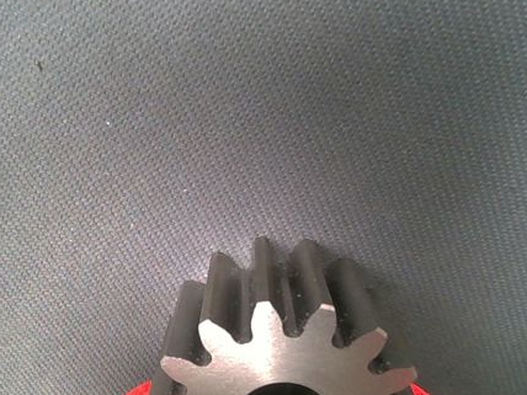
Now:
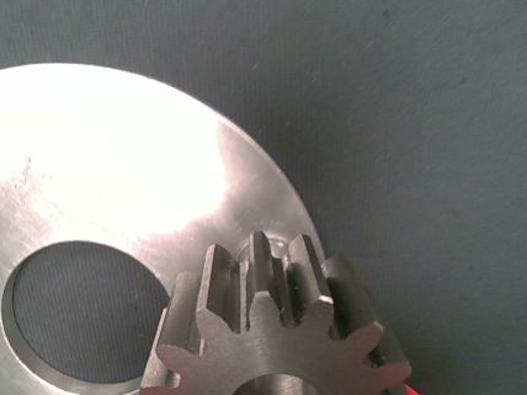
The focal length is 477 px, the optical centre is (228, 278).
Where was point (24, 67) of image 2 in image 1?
out of view
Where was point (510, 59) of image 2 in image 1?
out of view
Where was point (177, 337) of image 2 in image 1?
on the gripper
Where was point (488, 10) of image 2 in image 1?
out of view
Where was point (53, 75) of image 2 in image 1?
out of view
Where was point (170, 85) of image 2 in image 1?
out of view
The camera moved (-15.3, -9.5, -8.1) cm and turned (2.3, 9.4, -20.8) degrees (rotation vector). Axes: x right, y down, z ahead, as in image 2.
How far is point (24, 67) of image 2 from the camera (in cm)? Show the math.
Match in image 1: out of view, so can't triangulate
Estimated depth ≈ 11.0 cm
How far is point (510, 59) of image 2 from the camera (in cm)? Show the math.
Match in image 1: out of view, so can't triangulate
Estimated depth ≈ 11.2 cm
